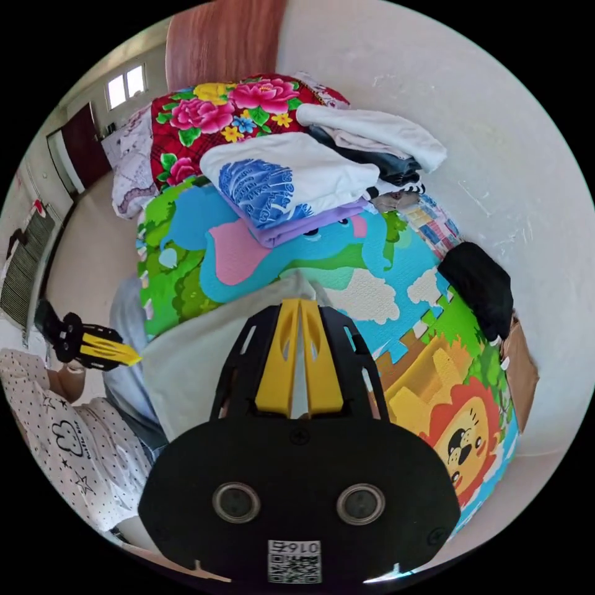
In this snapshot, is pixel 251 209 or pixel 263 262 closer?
pixel 251 209

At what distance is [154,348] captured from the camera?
27.8 cm

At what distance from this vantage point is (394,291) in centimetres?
40.6

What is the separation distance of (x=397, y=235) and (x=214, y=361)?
0.620 metres

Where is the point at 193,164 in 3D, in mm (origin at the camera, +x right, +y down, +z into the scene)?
(-384, -510, 456)

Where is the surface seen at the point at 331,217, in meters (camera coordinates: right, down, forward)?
(0.098, -0.245, 0.464)

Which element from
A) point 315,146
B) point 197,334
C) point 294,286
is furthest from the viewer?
point 315,146

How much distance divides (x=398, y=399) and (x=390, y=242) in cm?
43.7

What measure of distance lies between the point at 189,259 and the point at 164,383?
0.298 metres

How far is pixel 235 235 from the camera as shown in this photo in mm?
430

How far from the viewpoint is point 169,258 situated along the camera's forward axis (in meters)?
0.385

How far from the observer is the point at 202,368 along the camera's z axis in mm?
278

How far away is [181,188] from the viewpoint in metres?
0.488

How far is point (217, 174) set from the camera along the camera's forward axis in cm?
37.1

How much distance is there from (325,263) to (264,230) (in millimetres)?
166

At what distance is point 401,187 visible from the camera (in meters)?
0.480

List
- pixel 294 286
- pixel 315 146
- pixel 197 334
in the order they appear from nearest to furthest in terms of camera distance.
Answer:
pixel 197 334, pixel 294 286, pixel 315 146

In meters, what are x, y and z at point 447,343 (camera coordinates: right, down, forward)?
(0.400, 0.109, 0.354)

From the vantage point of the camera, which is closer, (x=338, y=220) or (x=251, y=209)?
(x=251, y=209)

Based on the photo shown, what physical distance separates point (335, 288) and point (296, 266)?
0.105m

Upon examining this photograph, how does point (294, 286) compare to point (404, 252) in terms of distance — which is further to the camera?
point (404, 252)

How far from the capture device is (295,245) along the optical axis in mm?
433

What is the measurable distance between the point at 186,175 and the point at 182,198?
0.123m
